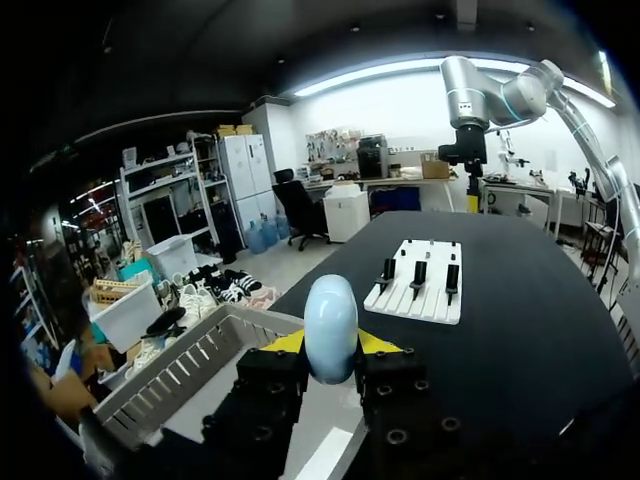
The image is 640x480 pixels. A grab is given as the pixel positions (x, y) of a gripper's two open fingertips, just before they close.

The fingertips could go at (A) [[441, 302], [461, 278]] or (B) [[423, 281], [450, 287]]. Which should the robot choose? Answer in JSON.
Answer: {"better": "A", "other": "finger_hits_object"}

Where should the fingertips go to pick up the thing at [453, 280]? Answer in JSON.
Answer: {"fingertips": [[439, 287], [462, 290]]}

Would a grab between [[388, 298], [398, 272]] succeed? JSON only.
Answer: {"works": false, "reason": "slips"}

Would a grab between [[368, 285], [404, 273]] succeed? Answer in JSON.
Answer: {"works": true}

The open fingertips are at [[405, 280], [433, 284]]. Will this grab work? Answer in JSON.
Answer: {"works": true}

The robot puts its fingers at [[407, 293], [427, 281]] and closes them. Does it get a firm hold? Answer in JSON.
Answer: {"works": false, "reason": "finger_hits_object"}

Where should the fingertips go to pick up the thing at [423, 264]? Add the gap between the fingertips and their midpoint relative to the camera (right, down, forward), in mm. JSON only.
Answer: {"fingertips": [[407, 283], [430, 286]], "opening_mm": 42, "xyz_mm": [147, 57, 345]}

